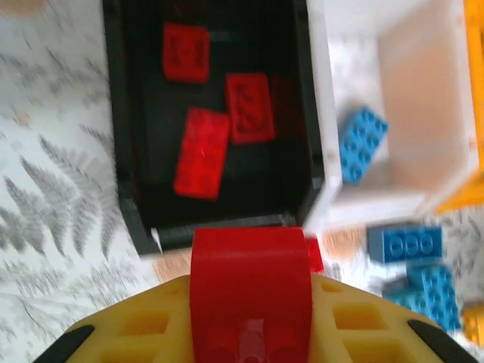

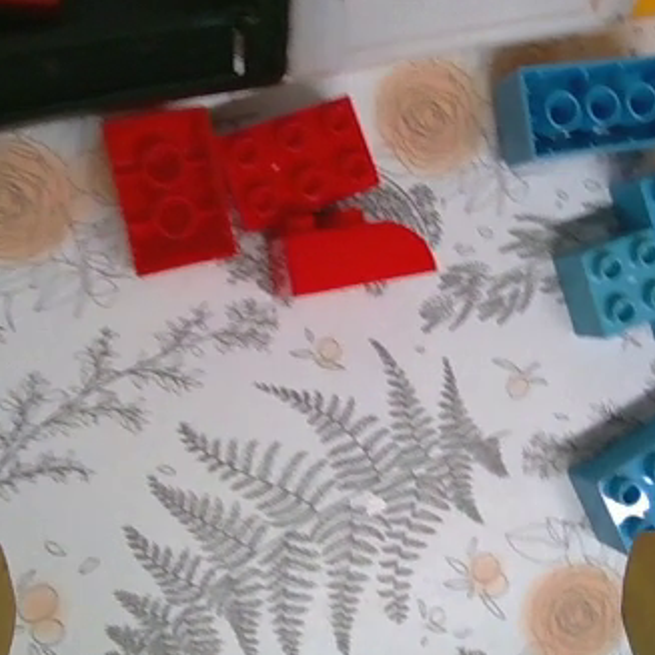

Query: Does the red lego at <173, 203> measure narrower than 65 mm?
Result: Yes.
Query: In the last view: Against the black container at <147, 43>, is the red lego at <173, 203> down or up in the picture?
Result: Down.
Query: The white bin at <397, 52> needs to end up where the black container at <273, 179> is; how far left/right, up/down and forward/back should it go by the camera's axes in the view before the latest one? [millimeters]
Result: Left 111 mm / down 112 mm / back 11 mm.
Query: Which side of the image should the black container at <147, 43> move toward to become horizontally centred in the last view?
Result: Right.
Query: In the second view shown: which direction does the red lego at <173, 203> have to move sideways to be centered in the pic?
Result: Right.
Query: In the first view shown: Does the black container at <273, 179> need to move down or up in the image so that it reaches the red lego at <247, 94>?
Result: Up.
